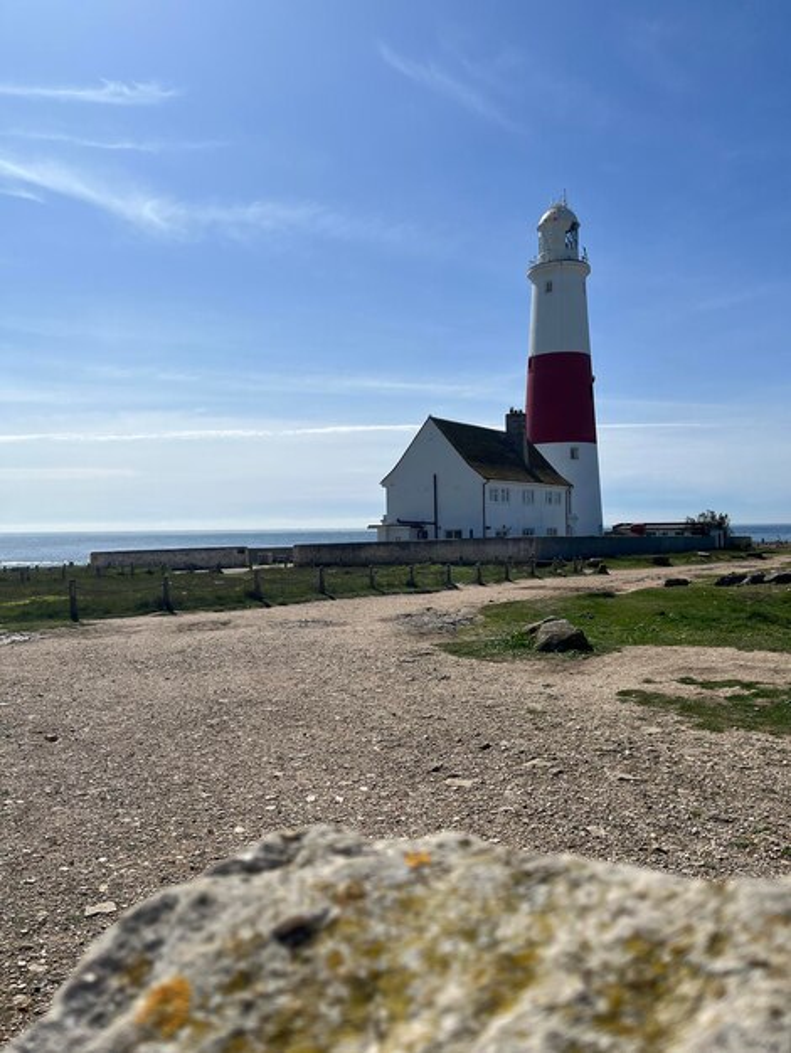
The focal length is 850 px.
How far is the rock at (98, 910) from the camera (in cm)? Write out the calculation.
Edges: (83, 911), (117, 906)
True size ≈ 24.5 cm
Size in the image = sqrt((117 - 83)^2 + (911 - 906)^2) = 34 px
Depth = focal length * true size / size in the image = 850 * 24.5 / 34 = 612.5 cm
